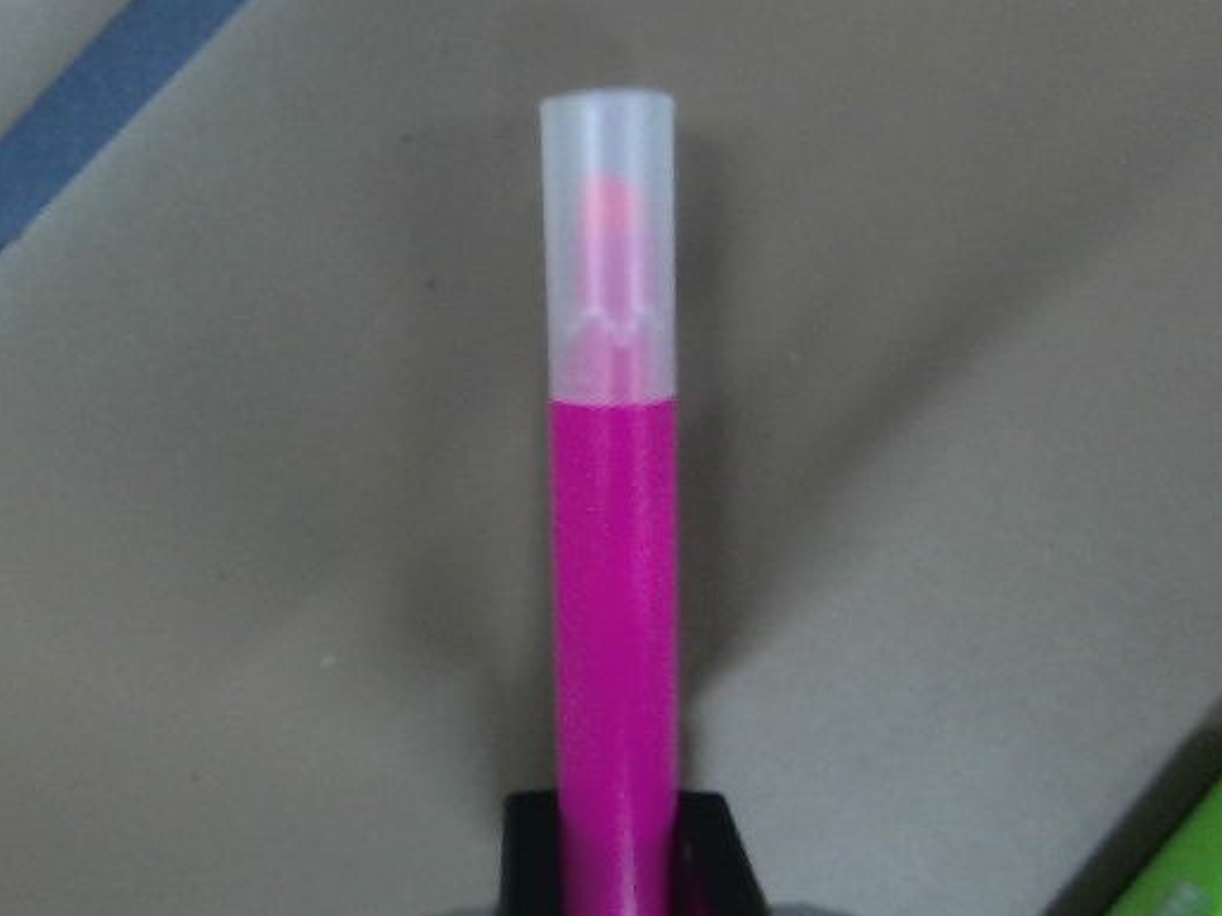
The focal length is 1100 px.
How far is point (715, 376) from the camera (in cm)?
14.9
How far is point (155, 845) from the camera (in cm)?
16.7
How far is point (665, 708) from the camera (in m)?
0.142
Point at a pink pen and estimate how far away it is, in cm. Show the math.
Pixel: (606, 141)
Edges: (553, 564), (674, 563)
Size in pixels = sqrt((674 - 553)^2 + (564 - 563)^2) = 121 px
Real size ≈ 1.5 cm
Depth = focal length * real size / size in pixels = 1100 * 1.5 / 121 = 13.6 cm
